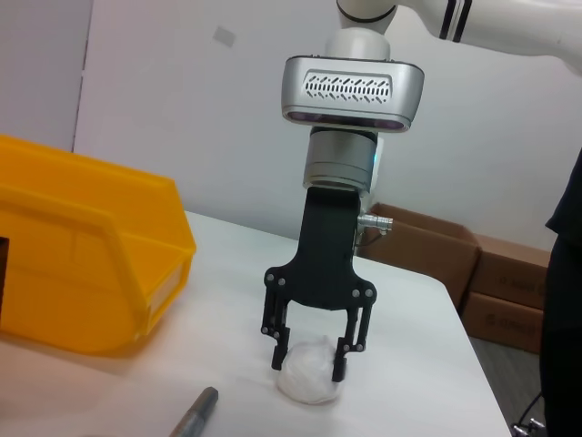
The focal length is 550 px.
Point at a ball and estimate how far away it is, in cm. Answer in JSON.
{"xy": [308, 379], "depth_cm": 43.8}
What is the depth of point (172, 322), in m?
0.512
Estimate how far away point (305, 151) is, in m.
0.864
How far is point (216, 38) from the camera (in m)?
0.826
